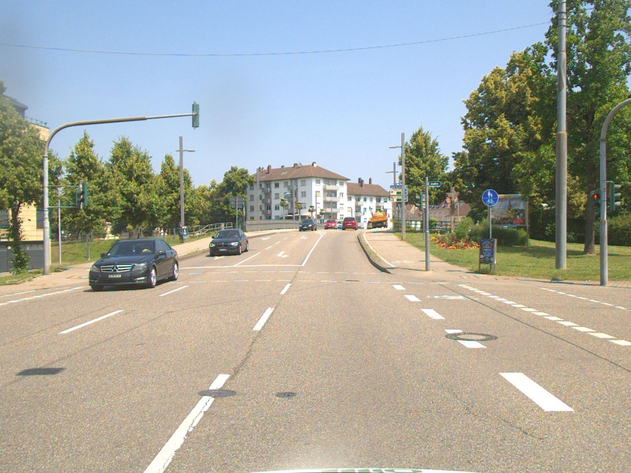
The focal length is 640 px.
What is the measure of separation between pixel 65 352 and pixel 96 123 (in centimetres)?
1788

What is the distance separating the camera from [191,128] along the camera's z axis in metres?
24.6

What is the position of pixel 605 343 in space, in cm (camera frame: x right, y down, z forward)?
(425, 149, 918)

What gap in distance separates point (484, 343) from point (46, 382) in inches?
230

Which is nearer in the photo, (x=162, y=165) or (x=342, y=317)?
(x=342, y=317)

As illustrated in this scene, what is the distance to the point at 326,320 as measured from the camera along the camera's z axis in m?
11.6

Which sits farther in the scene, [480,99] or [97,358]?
[480,99]

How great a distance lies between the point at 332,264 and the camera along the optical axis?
29.5m

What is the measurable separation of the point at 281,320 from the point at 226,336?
1.94 meters

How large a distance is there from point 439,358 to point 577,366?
1656 mm

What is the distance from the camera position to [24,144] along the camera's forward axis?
32627 millimetres

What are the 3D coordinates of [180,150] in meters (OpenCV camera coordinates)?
(-10.02, -6.06, 47.54)

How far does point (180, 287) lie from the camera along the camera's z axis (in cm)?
1956

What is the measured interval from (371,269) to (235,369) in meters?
19.3

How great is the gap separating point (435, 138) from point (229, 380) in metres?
54.5

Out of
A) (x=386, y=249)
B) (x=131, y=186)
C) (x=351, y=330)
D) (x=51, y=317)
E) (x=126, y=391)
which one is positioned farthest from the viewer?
(x=131, y=186)

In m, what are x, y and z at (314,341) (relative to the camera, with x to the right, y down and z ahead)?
(-0.01, 1.46, 9.27)

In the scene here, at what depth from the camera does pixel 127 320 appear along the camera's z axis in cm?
1190

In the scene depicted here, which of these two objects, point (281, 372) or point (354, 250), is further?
point (354, 250)

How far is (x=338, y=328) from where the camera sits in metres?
10.6

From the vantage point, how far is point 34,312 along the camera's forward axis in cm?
1388

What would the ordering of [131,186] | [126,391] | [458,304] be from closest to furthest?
[126,391], [458,304], [131,186]

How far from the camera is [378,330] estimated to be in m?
10.5
